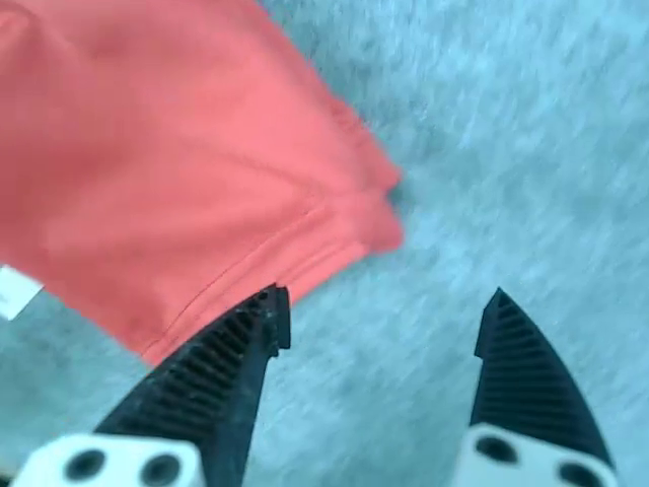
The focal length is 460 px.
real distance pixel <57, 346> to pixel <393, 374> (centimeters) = 17.6
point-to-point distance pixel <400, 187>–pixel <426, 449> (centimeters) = 16.0
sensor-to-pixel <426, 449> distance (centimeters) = 26.6
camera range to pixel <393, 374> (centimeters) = 24.4
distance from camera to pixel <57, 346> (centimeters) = 24.0
